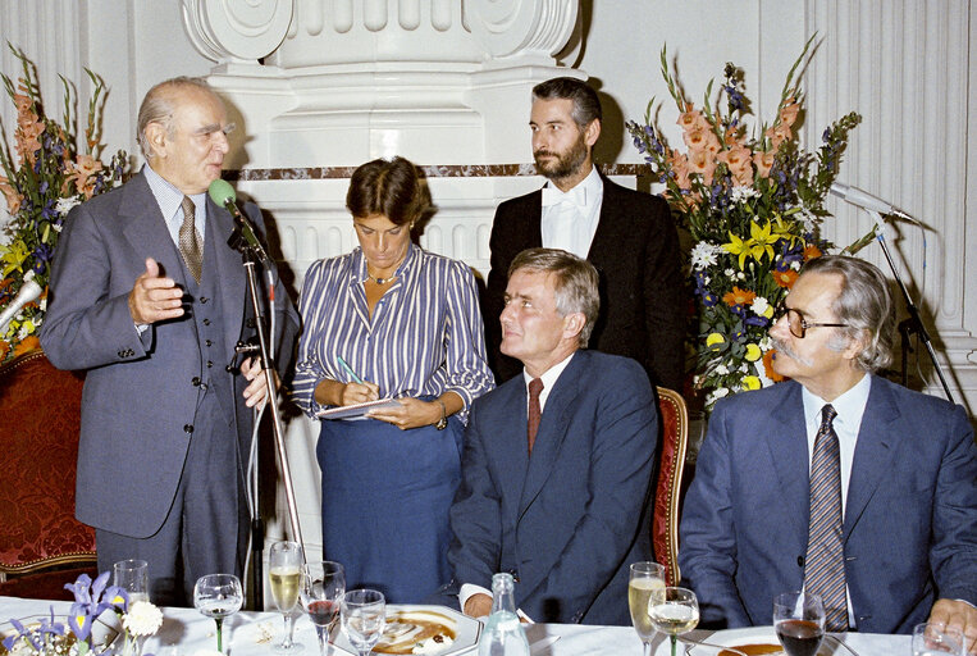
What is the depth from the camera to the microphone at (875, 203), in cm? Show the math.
Opposite edges: (833, 182), (921, 225)
Actual size across the view ≈ 35.6 cm
Apparent size = sqrt((921 - 833)^2 + (225 - 182)^2) = 98 px
Focal length ≈ 1100 px
Depth = focal length * actual size / apparent size = 1100 * 35.6 / 98 = 399.6 cm
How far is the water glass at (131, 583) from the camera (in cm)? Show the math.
Opposite edges: (131, 559), (131, 603)
Actual size across the view ≈ 8.0 cm
Apparent size = 603 - 559 = 44 px
Depth = focal length * actual size / apparent size = 1100 * 8.0 / 44 = 200.0 cm
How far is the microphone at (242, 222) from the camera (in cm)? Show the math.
Opposite edges: (213, 180), (269, 260)
Actual size across the view ≈ 24.2 cm
Apparent size = sqrt((269 - 213)^2 + (260 - 180)^2) = 98 px
Depth = focal length * actual size / apparent size = 1100 * 24.2 / 98 = 271.6 cm
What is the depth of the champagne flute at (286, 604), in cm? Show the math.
Opposite edges: (285, 541), (285, 655)
Actual size across the view ≈ 20.6 cm
Apparent size = 655 - 541 = 114 px
Depth = focal length * actual size / apparent size = 1100 * 20.6 / 114 = 198.8 cm
